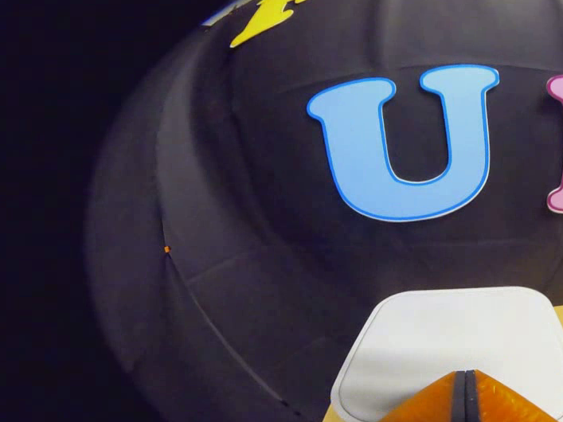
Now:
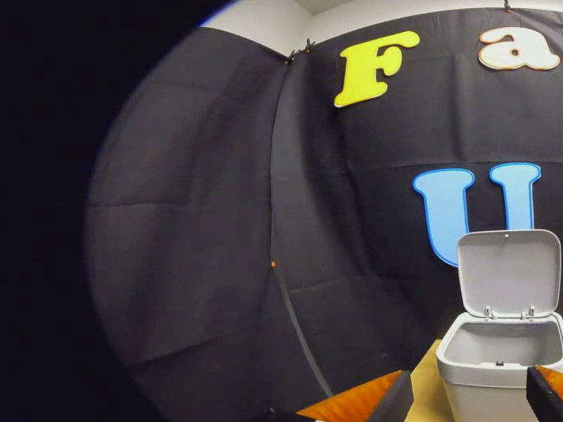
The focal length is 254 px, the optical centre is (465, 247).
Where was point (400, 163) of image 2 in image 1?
[293, 85]
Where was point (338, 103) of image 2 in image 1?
[234, 43]
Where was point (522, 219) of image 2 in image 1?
[472, 141]
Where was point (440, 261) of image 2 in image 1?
[351, 210]
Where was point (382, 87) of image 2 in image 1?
[287, 14]
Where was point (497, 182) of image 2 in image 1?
[431, 91]
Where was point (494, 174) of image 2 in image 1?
[426, 81]
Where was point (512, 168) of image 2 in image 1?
[455, 71]
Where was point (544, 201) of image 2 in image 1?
[503, 123]
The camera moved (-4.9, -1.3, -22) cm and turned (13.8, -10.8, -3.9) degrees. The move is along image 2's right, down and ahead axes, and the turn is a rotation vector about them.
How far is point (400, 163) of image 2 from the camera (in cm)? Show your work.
Match in image 1: (293, 85)
Lens distortion: too large to triangulate
Estimated depth ≈ 64.9 cm
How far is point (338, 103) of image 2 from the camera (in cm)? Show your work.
Match in image 1: (234, 43)
Lens distortion: too large to triangulate
Estimated depth ≈ 61.1 cm
